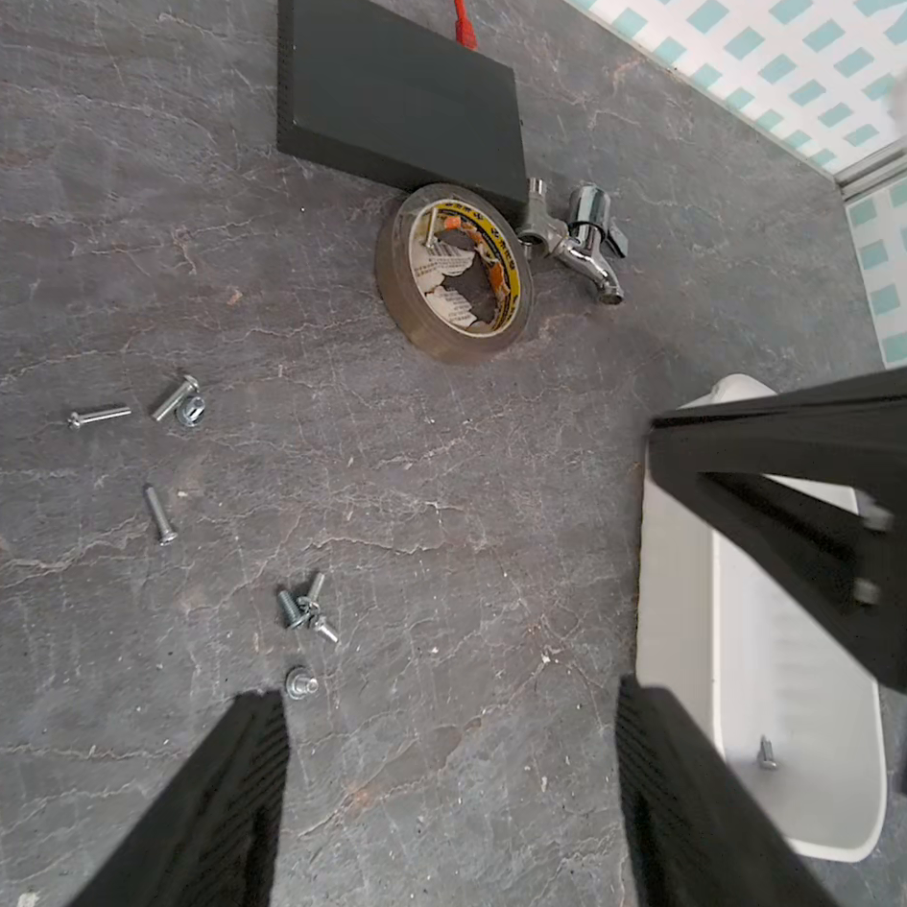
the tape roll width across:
0.097 m
